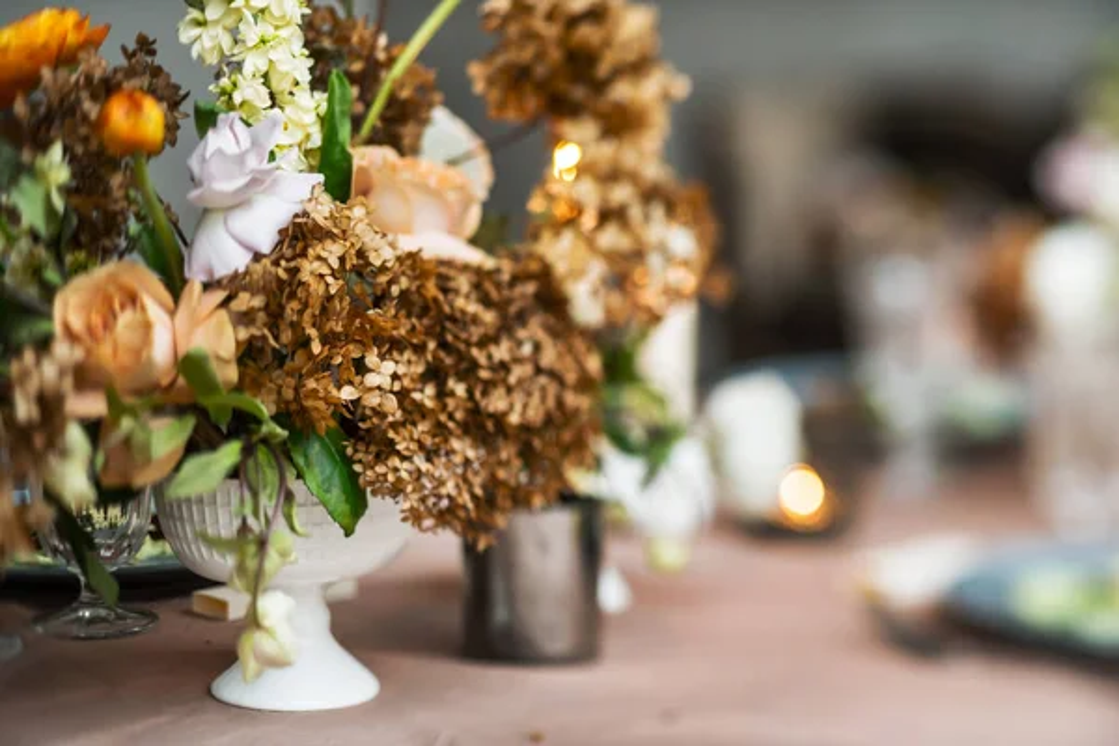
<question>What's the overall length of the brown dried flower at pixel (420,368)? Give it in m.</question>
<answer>It's about 0.253 meters long.</answer>
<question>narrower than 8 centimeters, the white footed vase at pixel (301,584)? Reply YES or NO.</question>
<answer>NO</answer>
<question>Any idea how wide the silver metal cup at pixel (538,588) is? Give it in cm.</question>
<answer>My estimate is 12.0 centimeters.</answer>
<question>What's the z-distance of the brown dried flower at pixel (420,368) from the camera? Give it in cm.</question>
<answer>Roughly 131.7 centimeters.</answer>
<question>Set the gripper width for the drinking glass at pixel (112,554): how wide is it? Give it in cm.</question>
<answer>Roughly 8.3 centimeters.</answer>
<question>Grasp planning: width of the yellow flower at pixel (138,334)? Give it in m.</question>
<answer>0.103 meters or so.</answer>
